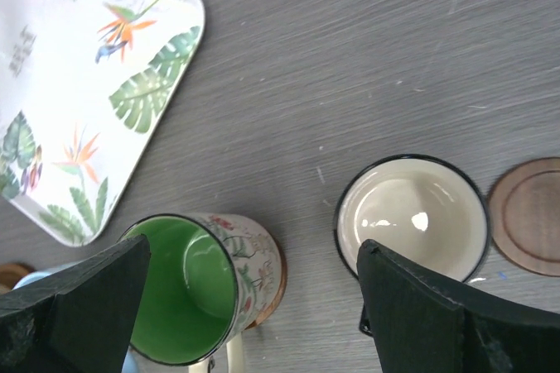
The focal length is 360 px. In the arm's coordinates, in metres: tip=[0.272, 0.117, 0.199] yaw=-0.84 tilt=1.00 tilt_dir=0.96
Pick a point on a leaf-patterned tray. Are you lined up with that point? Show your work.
Leaf-patterned tray: at (41, 95)
Spot straight below the gripper: (323, 240)
Offset right in the image ≈ -0.334 m
Offset up in the image ≈ 0.173 m
Image right, in the arm's axes = (cos(yaw), sin(yaw)) = (cos(-0.84), sin(-0.84)) = (0.667, -0.745)
Image up, in the arm's axes = (-sin(yaw), cos(yaw)) = (0.745, 0.667)
Move = offset right × image right + offset up × image up = -0.334 × (0.667, -0.745) + 0.173 × (0.745, 0.667) = (-0.094, 0.364) m
Goal = tip + move = (0.272, 0.117) + (-0.094, 0.364) = (0.178, 0.481) m
Length of the move = √((-0.094)² + 0.364²) = 0.376 m
Lined up (within 0.02 m)? 0.376 ≥ 0.02, so no
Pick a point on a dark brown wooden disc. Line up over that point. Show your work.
Dark brown wooden disc: at (551, 198)
Spot straight below the gripper: (323, 240)
Offset right in the image ≈ 0.174 m
Offset up in the image ≈ 0.032 m
Image right, in the arm's axes = (cos(yaw), sin(yaw)) = (cos(-0.84), sin(-0.84)) = (0.667, -0.745)
Image up, in the arm's axes = (-sin(yaw), cos(yaw)) = (0.745, 0.667)
Move = offset right × image right + offset up × image up = 0.174 × (0.667, -0.745) + 0.032 × (0.745, 0.667) = (0.140, -0.108) m
Goal = tip + move = (0.272, 0.117) + (0.140, -0.108) = (0.412, 0.009) m
Length of the move = √(0.140² + (-0.108)²) = 0.177 m
Lined up before moving (within 0.02 m)? 0.177 ≥ 0.02, so no
